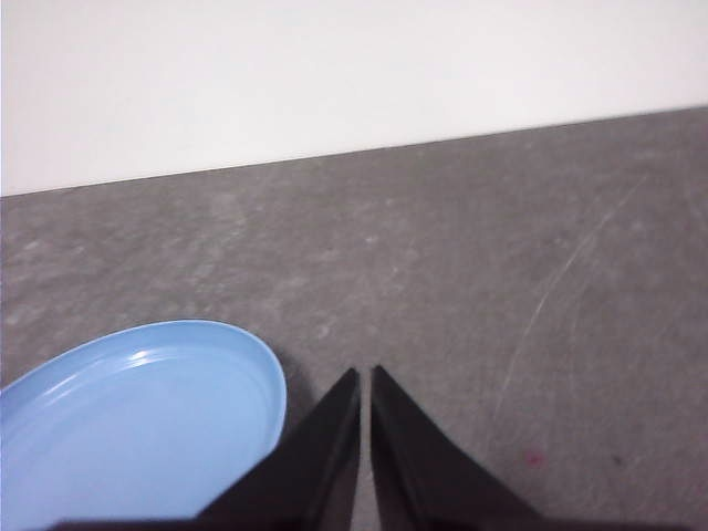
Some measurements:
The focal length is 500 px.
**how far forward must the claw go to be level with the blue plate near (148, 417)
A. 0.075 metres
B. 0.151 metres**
B

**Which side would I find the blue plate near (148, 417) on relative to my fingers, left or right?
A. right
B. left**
B

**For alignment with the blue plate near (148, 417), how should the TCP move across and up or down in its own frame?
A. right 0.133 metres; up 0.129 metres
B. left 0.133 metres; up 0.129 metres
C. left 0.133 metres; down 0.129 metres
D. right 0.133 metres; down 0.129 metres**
C

